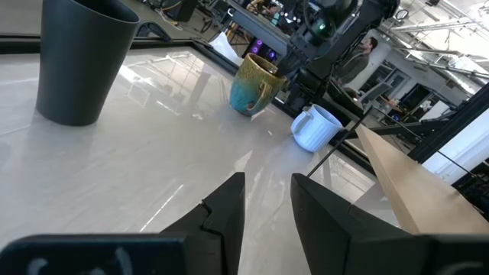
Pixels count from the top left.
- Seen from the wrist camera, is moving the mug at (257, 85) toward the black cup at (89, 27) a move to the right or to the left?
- Left
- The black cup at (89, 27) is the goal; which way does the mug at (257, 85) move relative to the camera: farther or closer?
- Closer
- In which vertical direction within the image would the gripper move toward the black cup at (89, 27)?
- Up
